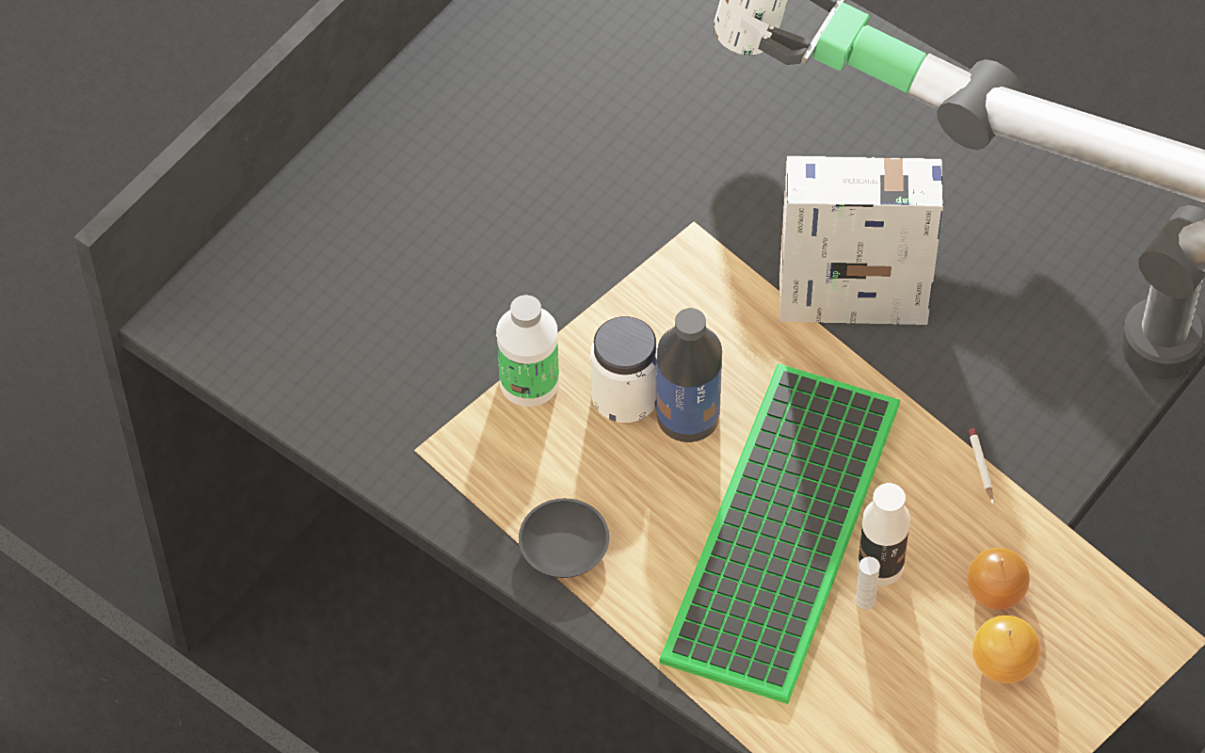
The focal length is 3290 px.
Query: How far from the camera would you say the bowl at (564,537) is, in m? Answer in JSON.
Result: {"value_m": 3.23}
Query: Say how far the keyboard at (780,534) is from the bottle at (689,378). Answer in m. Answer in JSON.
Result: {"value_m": 0.18}
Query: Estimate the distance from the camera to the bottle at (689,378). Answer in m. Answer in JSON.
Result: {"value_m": 3.19}
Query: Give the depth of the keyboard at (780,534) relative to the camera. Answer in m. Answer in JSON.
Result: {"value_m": 3.22}
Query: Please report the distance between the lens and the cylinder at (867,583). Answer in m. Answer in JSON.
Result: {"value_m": 3.14}
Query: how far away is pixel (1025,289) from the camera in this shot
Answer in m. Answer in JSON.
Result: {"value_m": 3.39}
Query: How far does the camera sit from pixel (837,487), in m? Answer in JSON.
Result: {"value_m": 3.25}
